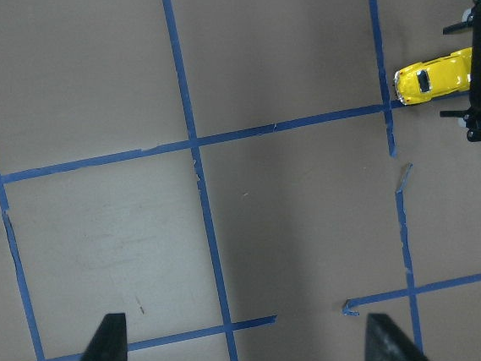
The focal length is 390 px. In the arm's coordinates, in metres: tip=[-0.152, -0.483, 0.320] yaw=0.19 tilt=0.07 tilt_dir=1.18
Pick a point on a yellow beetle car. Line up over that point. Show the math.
Yellow beetle car: at (423, 81)
Spot straight below the gripper: (214, 215)
Error right in the picture ~ 0.242 m
Error up in the picture ~ 0.154 m
Picture right, in the arm's axes = (cos(yaw), sin(yaw)) = (cos(0.19), sin(0.19)) = (0.982, 0.189)
Picture up, in the arm's axes = (-sin(yaw), cos(yaw)) = (-0.189, 0.982)
Move = error right * picture right + error up * picture up = 0.242 * (0.982, 0.189) + 0.154 * (-0.189, 0.982) = (0.209, 0.197) m
New position = tip + move = (-0.152, -0.483) + (0.209, 0.197) = (0.057, -0.286) m
Length of the move = sqrt(0.209**2 + 0.197**2) = 0.287 m
Lined up before the move (within 0.02 m)? 0.287 >= 0.02, so no
